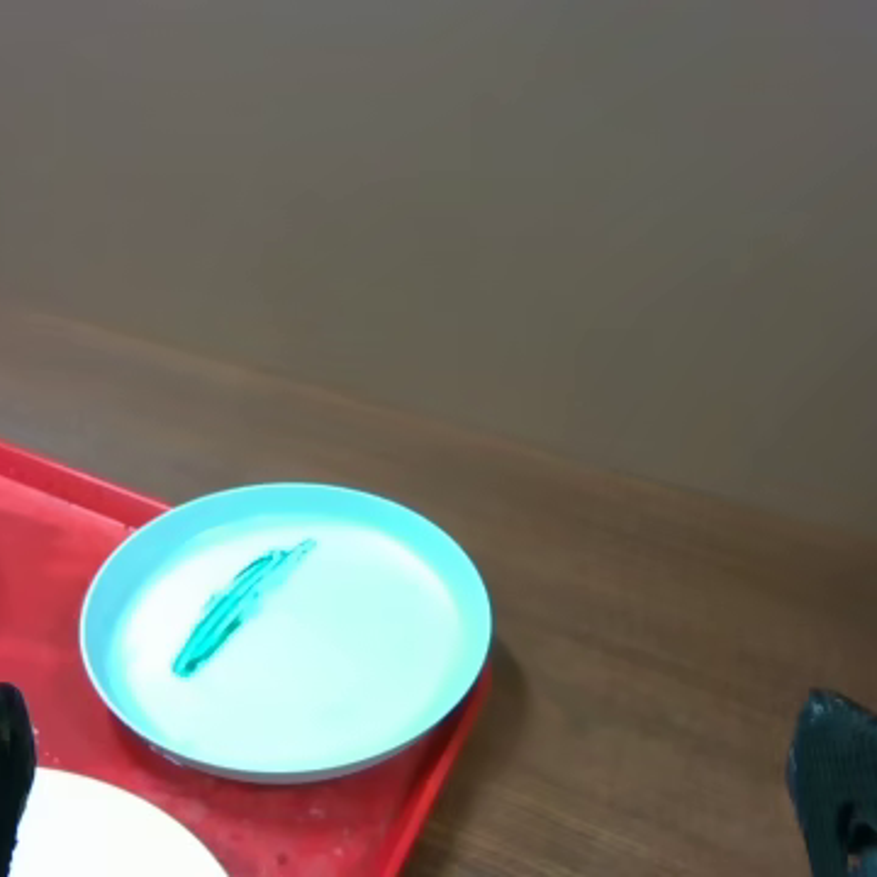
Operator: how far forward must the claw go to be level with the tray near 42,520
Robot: Approx. 12.1 inches.
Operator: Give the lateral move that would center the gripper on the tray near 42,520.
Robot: Around 8.2 inches left.
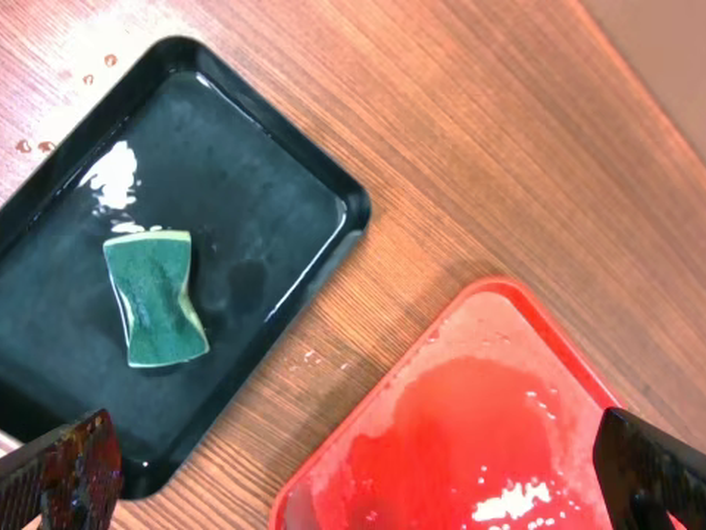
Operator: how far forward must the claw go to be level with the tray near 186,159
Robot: Approx. 10.9 inches.
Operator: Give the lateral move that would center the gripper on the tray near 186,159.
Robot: Around 5.0 inches left.
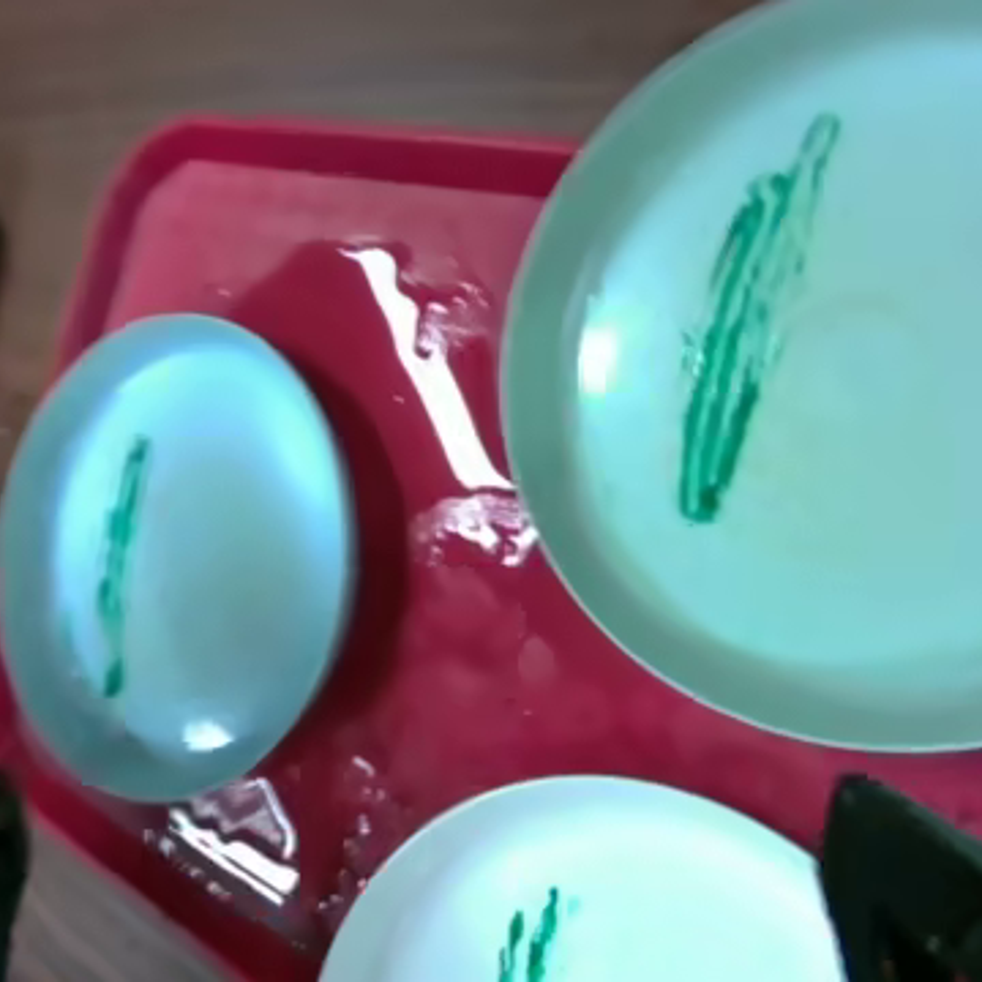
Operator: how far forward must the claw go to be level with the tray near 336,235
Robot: Approx. 10.6 inches.
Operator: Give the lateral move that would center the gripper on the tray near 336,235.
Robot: Around 1.3 inches left.
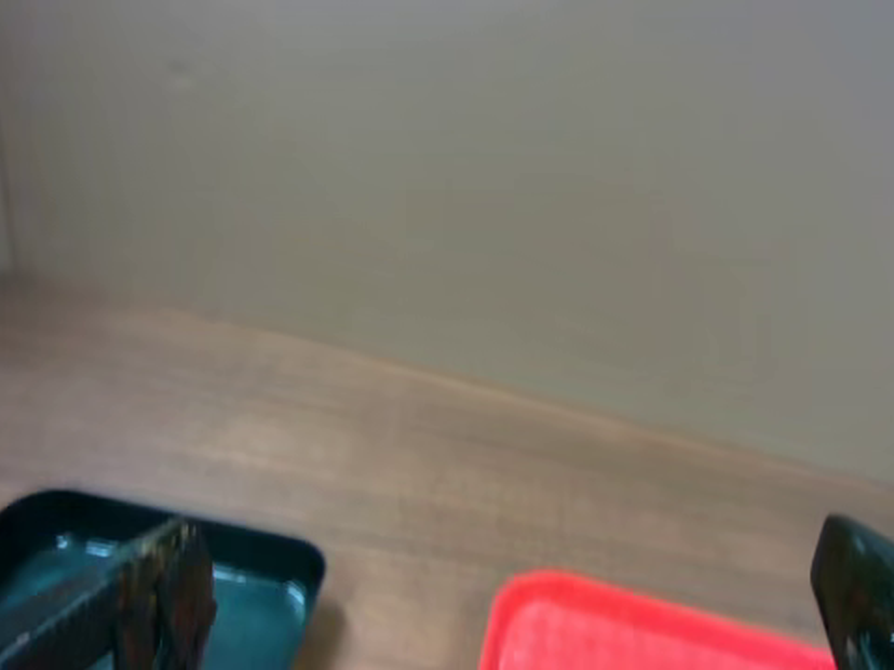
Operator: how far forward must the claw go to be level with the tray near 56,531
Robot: Approx. 8.0 inches.
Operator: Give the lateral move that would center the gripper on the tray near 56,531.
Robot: Around 11.0 inches left.
